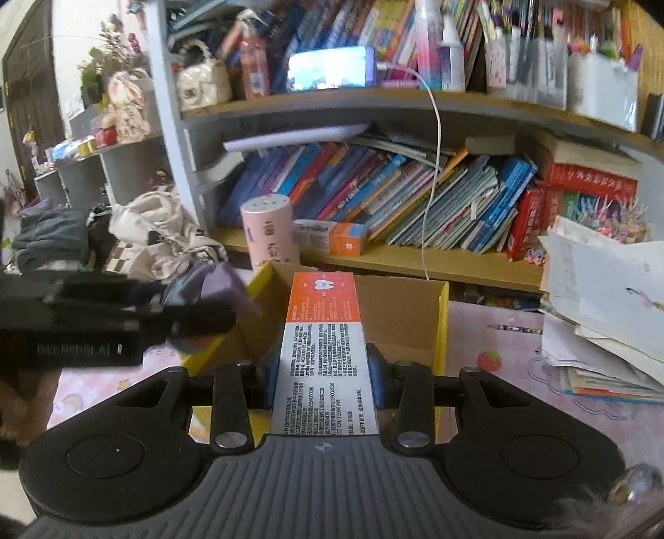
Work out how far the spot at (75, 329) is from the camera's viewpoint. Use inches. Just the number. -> 3.7
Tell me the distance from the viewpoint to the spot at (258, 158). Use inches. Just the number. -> 23.3
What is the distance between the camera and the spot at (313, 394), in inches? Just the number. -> 3.5
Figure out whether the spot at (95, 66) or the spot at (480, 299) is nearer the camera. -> spot at (480, 299)
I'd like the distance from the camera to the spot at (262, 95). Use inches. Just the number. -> 18.0
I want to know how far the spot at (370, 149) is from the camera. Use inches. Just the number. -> 19.8
